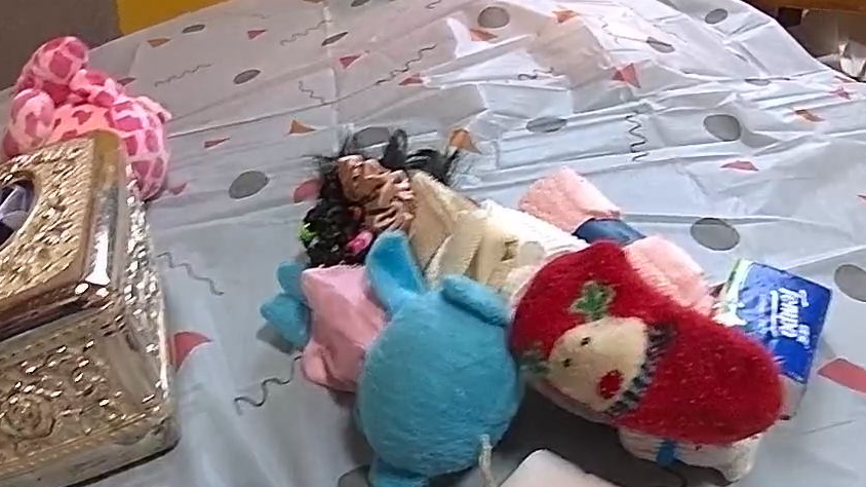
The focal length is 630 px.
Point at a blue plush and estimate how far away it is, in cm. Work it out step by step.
Position in the image: (431, 379)
Edge pixels: (361, 366), (520, 378)
Apparent span = sqrt((520 - 361)^2 + (378 - 366)^2) = 159 px
True span: about 5.8 cm
Distance = focal length * true span / apparent span = 630 * 5.8 / 159 = 23.0 cm
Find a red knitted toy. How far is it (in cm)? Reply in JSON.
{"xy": [646, 359], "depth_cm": 19.4}
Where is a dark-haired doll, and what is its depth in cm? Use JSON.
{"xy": [375, 194], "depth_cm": 29.5}
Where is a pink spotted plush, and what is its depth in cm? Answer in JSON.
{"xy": [87, 112], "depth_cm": 36.1}
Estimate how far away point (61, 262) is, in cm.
20.6
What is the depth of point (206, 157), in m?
0.477
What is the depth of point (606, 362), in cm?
19.6
